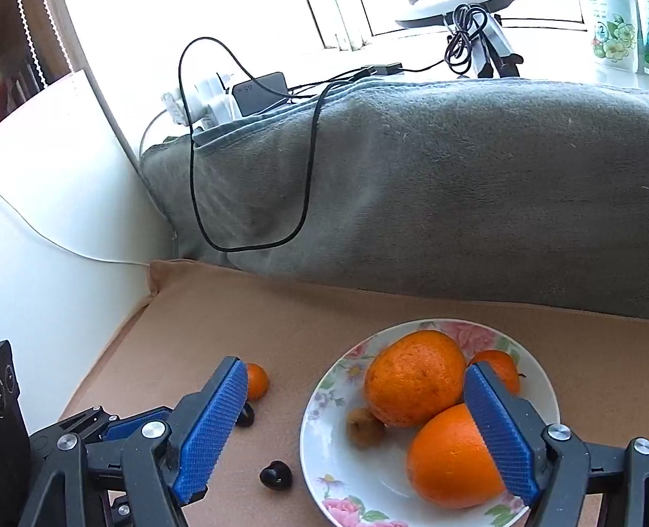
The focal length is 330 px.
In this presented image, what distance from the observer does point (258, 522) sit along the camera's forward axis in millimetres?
196

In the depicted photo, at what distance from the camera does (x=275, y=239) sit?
1.134 ft

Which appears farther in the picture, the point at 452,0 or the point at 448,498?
the point at 452,0

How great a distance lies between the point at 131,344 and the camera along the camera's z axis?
0.428m

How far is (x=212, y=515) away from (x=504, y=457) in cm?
25.8

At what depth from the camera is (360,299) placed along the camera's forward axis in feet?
1.070

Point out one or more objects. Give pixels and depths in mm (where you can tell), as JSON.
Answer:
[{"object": "small tangerine", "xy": [498, 367]}, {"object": "dark fruit", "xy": [275, 475], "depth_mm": 209}, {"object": "white wall", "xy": [29, 238]}, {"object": "small brown fruit", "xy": [364, 427], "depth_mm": 208}]

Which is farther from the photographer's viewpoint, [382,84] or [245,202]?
[245,202]

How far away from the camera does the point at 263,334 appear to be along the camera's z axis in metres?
0.350

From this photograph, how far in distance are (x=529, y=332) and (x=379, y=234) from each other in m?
0.147

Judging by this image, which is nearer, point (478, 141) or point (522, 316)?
point (478, 141)

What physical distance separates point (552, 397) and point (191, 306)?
1.435ft

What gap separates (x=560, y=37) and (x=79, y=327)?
1.138 metres

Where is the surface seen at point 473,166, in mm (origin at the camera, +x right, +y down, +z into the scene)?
(89, -60, 179)

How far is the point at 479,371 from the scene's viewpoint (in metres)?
0.097

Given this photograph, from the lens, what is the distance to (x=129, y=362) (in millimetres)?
398

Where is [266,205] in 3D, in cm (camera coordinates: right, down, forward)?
(-5.7, -5.6, 31.2)

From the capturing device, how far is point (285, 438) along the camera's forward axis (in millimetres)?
250
